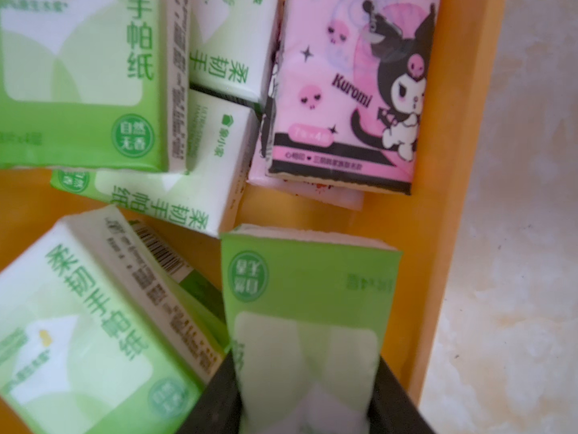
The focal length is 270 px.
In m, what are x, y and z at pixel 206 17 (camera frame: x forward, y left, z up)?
(0.109, 0.033, 0.076)

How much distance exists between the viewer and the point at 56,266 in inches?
3.39

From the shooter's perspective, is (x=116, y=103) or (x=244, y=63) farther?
(x=244, y=63)

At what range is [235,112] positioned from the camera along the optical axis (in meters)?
0.114

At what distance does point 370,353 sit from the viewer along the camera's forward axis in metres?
0.066

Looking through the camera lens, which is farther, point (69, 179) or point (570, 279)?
point (570, 279)

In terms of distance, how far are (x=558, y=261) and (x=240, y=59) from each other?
208 millimetres

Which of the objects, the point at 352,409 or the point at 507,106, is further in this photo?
the point at 507,106

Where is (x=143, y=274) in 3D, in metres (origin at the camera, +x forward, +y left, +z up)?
(0.100, 0.052, -0.019)

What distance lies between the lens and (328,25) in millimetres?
87

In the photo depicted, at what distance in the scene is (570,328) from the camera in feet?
0.533

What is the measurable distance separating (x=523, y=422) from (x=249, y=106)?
9.22 inches

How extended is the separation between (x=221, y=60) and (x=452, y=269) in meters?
0.159

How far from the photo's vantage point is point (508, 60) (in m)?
0.148

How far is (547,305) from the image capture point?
0.161 metres

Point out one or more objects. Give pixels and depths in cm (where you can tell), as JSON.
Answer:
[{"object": "pink pack", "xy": [353, 82], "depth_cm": 8.9}, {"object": "green tissue pack", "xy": [306, 296]}, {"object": "yellow storage box", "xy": [449, 187], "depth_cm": 8.3}]

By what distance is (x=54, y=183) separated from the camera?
11.6 cm
